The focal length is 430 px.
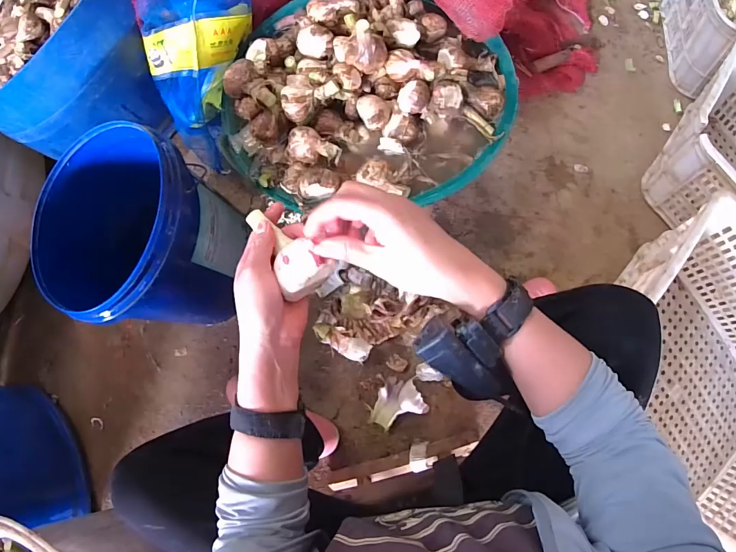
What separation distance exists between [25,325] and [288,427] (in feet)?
3.810

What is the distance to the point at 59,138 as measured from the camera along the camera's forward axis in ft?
2.451

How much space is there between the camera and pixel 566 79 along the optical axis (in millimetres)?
812

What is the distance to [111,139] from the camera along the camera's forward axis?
0.631m

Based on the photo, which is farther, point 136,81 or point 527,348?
point 136,81

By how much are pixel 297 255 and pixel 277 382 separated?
0.107m

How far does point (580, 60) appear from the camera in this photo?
799 mm

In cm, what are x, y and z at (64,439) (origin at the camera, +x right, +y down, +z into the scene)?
(-77.8, 44.1, 84.3)

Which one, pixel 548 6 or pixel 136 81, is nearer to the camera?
pixel 136 81

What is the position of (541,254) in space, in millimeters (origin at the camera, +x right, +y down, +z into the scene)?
(348, -41, 798)

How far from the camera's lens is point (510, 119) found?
0.659 meters

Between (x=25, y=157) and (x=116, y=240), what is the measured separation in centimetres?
50.0

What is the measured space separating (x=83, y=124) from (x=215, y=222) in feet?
1.496

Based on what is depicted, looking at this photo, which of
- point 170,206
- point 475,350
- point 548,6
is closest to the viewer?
point 475,350

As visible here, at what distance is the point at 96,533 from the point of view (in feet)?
1.658

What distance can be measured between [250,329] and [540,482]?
318 millimetres

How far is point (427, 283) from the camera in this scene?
30.9cm

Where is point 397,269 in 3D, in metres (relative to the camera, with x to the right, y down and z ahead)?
(0.022, -0.005, 0.312)

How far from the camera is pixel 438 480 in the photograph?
0.450 meters

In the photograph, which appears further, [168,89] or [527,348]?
[168,89]

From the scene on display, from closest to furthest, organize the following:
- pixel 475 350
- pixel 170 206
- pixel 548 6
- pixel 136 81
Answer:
pixel 475 350 < pixel 170 206 < pixel 136 81 < pixel 548 6

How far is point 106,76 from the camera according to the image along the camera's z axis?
694 millimetres

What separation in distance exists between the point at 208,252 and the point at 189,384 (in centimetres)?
36.6
